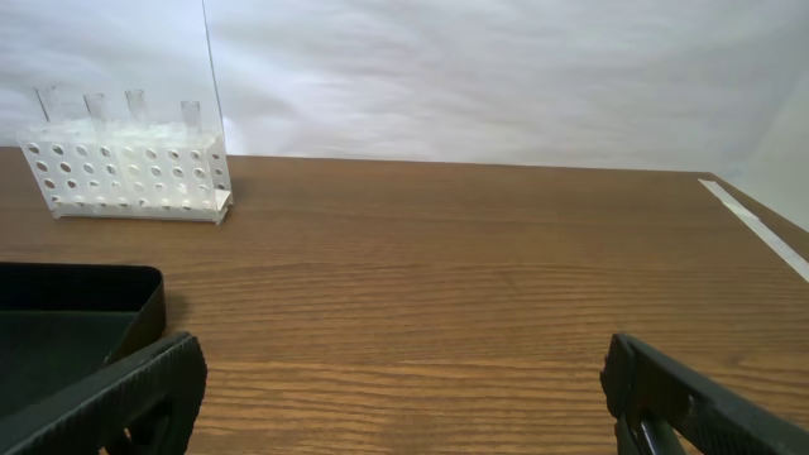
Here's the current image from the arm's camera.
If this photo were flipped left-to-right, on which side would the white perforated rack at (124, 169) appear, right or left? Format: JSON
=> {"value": "right"}
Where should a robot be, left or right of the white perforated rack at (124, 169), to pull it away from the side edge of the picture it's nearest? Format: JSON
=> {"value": "right"}
